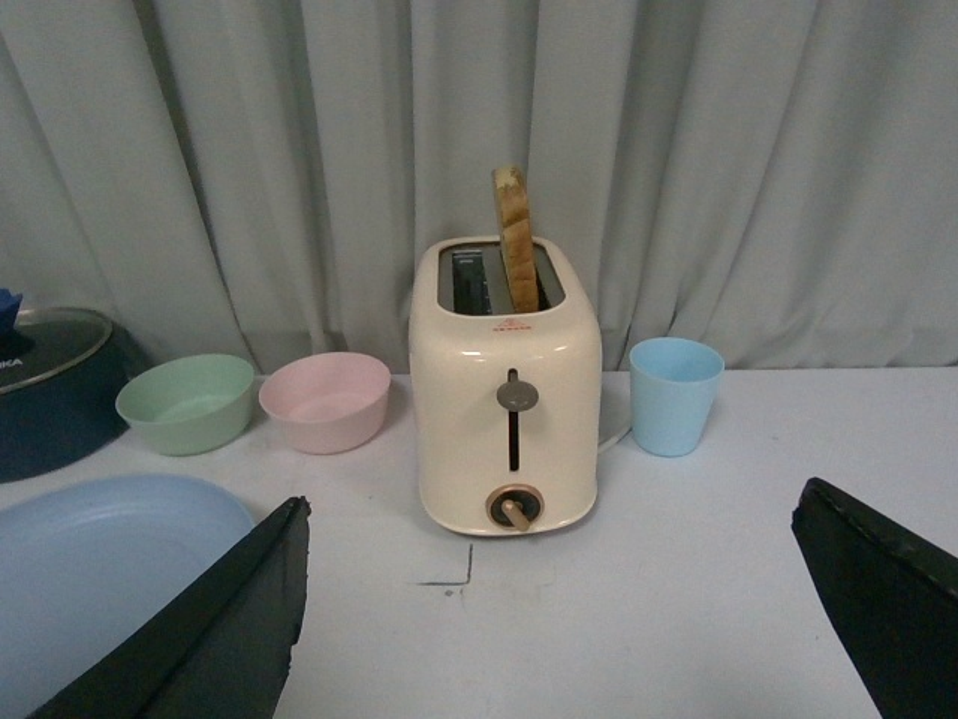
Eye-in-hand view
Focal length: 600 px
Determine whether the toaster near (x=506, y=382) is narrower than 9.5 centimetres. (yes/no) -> no
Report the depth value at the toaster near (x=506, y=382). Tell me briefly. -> The distance from the camera to the toaster near (x=506, y=382) is 35.0 centimetres.
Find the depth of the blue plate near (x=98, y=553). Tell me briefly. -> In camera coordinates, the blue plate near (x=98, y=553) has a depth of 41.7 centimetres.
